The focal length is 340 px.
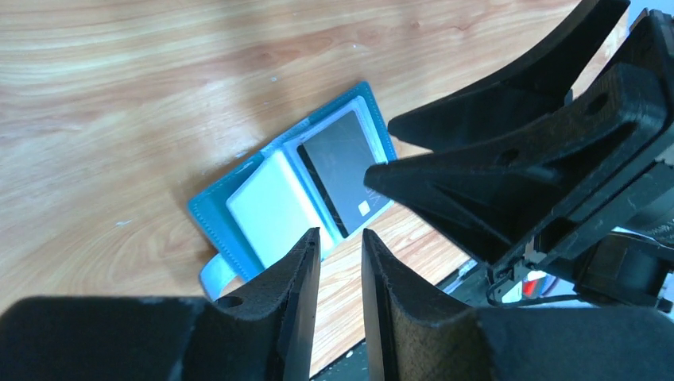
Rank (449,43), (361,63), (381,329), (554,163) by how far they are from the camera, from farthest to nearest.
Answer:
(449,43) > (361,63) > (554,163) > (381,329)

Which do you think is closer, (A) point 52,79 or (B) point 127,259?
(A) point 52,79

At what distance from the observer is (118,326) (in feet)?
0.103

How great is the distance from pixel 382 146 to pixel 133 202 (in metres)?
0.179

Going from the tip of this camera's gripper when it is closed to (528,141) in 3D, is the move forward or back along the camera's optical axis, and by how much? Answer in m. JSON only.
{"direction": "back", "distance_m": 0.027}

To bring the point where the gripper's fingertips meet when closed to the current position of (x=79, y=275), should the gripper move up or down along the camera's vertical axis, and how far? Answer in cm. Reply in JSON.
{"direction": "down", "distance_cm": 2.8}

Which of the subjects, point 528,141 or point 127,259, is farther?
point 127,259

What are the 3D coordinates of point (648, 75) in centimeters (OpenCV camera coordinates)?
(8.8, -3.4, 9.8)

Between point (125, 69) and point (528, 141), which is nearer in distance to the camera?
point (528, 141)

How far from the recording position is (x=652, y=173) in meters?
0.104

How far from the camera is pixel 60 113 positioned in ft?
0.559

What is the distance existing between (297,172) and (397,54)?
129 millimetres

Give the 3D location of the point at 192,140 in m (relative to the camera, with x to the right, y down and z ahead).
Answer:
(-0.091, -0.033, 0.208)

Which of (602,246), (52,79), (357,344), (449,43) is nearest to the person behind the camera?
(52,79)

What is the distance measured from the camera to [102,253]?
19.5 cm

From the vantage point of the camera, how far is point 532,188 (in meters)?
0.138

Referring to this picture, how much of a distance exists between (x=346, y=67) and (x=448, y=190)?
0.455ft

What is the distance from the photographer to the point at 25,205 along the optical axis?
0.171 metres

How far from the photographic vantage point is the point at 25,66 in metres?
0.160

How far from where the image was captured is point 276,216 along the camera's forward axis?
0.232 m

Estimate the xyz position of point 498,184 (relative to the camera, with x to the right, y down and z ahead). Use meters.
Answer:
(0.066, -0.004, 0.146)

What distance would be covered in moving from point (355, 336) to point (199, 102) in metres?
0.247

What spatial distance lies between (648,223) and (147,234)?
0.815 ft

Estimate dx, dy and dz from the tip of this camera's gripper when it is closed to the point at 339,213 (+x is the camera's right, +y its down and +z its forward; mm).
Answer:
(-1, -3, 114)

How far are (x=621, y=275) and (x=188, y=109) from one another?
0.436 metres

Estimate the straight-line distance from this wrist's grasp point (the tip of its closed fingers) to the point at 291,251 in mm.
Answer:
39

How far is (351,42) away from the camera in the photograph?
251 millimetres
